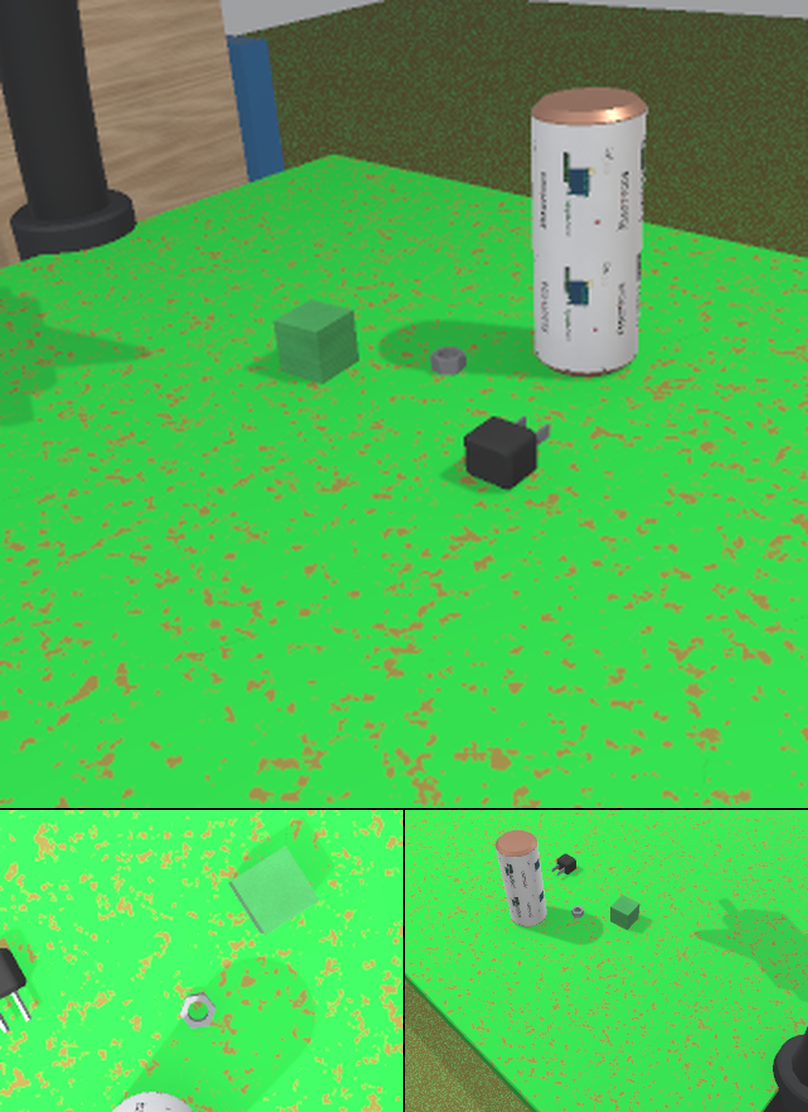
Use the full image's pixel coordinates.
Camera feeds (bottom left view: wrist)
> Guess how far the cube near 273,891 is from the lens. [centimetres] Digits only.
31.1
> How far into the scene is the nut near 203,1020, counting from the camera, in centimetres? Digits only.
33.7
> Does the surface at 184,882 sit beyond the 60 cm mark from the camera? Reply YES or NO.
NO
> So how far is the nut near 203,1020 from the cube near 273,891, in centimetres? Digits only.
7.5
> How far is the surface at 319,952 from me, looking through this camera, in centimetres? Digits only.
34.4
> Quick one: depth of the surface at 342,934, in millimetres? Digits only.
343
